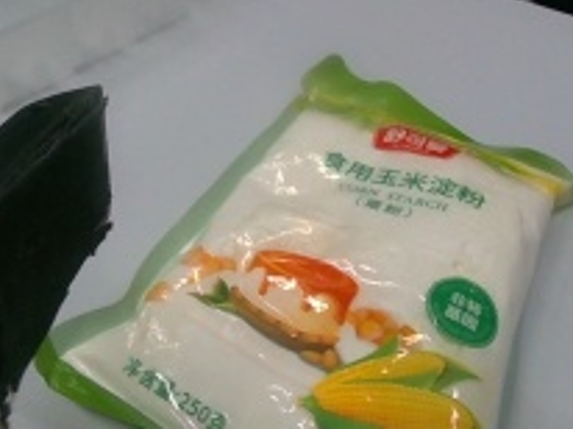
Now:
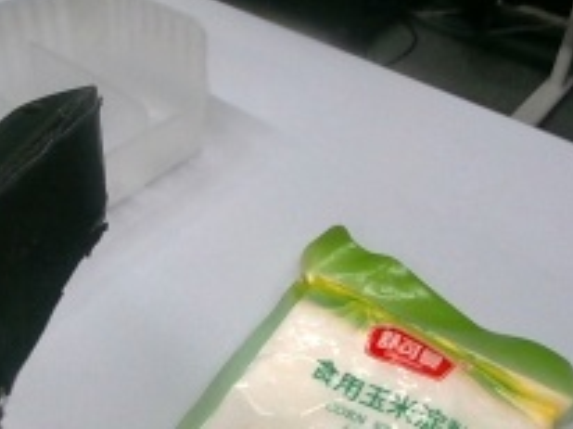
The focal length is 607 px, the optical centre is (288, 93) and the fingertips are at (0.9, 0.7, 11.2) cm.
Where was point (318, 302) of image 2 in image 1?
[322, 111]
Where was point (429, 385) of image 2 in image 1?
[438, 164]
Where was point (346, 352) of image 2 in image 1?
[354, 146]
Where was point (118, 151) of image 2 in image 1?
out of view
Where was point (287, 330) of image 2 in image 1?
[294, 132]
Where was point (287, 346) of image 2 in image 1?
[296, 144]
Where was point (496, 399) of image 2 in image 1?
[502, 174]
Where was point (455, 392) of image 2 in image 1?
[463, 168]
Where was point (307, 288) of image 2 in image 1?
[308, 102]
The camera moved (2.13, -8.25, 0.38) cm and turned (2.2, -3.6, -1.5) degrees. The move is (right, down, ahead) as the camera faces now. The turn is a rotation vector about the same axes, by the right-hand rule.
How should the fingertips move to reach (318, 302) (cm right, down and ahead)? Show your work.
In image 1: (322, 111)
Lens distortion: small
With the camera's turn undone = (322, 111) rotated by (-2.2, 3.6, 1.5) degrees = (360, 136)
Disparity in y = 136 − 302 = -166 px
Pixels from centre = 136 − 93 = 43 px
Depth = (focal length × move down − pixels from centre × move ahead) ÷ disparity = (607 × (-8.25) − 43 × 0.38) ÷ (-166) = (-5007.75 − 16.34) ÷ (-166) = -5024.09 ÷ (-166) = 30.3 cm
Right of the camera = (x − centre x) × depth ÷ focal length = (318 − 288) × 30.3 ÷ 607 = 1.5 cm
Down from the camera = (y − centre y) × depth ÷ focal length = (302 − 93) × 30.3 ÷ 607 = 10.4 cm
Offset = (right, down, depth) − fingertips = (1.5, 10.4, 30.3) − (0.9, 0.7, 11.2) = (0.6, 9.7, 19.1) cm
Between the fingers? no
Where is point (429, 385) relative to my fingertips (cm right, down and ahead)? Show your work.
In image 1: (438, 164)
Lens distortion: small
With the camera's turn undone = (438, 164) rotated by (-2.2, 3.6, 1.5) degrees = (478, 194)
Disparity in y = 194 − 385 = -191 px
Pixels from centre = 194 − 93 = 101 px
Depth = (focal length × move down − pixels from centre × move ahead) ÷ disparity = (607 × (-8.25) − 101 × 0.38) ÷ (-191) = (-5007.75 − 38.38) ÷ (-191) = -5046.13 ÷ (-191) = 26.4 cm
Right of the camera = (x − centre x) × depth ÷ focal length = (429 − 288) × 26.4 ÷ 607 = 6.1 cm
Down from the camera = (y − centre y) × depth ÷ focal length = (385 − 93) × 26.4 ÷ 607 = 12.7 cm
Offset = (right, down, depth) − fingertips = (6.1, 12.7, 26.4) − (0.9, 0.7, 11.2) = (5.2, 12.0, 15.2) cm
Between the fingers? no
